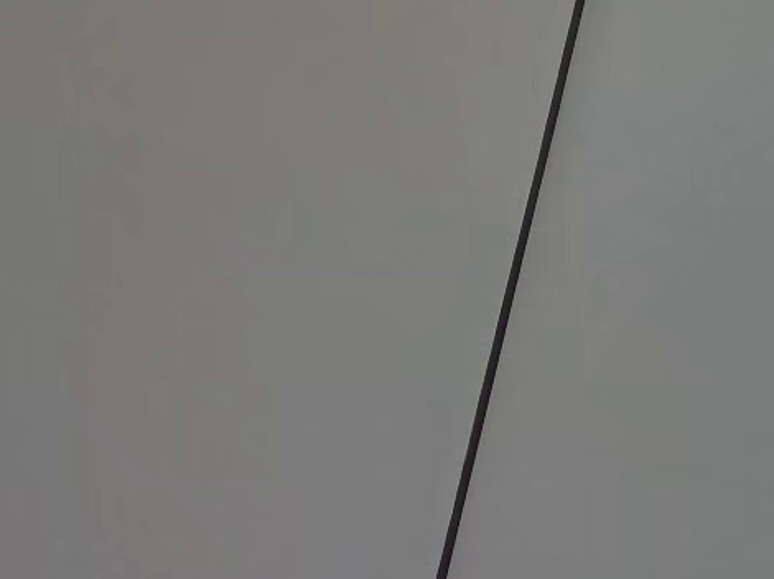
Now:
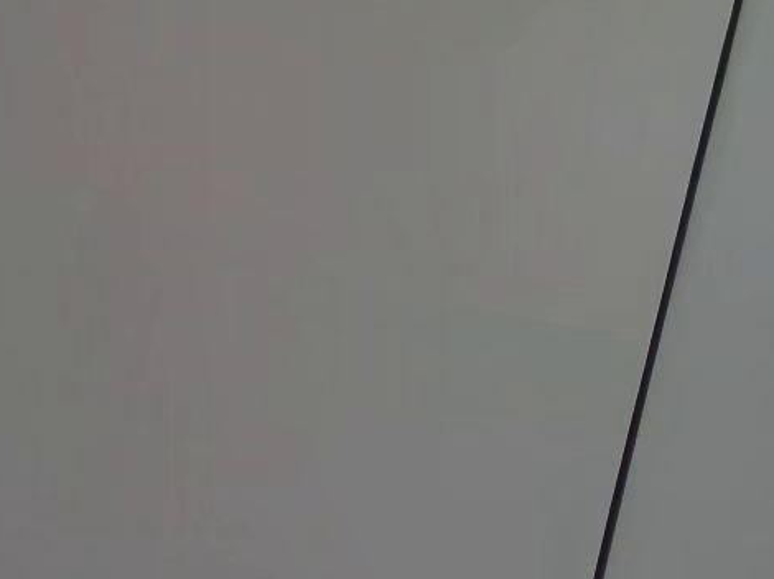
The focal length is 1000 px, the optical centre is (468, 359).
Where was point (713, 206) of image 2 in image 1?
[583, 80]
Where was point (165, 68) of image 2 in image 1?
out of view
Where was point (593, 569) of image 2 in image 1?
[463, 443]
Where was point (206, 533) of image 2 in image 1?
[69, 419]
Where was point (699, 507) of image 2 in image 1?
[567, 379]
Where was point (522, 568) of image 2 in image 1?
[393, 443]
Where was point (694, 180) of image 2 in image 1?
[563, 54]
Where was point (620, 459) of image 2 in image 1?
[489, 335]
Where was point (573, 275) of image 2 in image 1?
[442, 153]
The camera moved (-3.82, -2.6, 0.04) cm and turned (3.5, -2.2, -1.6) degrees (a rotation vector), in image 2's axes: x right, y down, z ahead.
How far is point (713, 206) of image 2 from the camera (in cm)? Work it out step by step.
Same point in image 1: (583, 80)
Lens distortion: small
With the camera's turn undone = (583, 80) rotated by (-3.5, 2.2, 1.6) degrees = (627, 147)
Disparity in x = 627 − 713 = -86 px
Pixels from centre = 627 − 468 = 159 px
Depth = (focal length × move right − pixels from centre × move ahead) / disparity = (1000 × (-3.82) − 159 × 0.04) / (-86) = (-3820 − 6.36) / (-86) = -3826.36 / (-86) = 44.5 cm
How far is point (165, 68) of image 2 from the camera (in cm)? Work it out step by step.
Same point in image 1: out of view, so can't triangulate
Depth by eye ≈ 45.3 cm
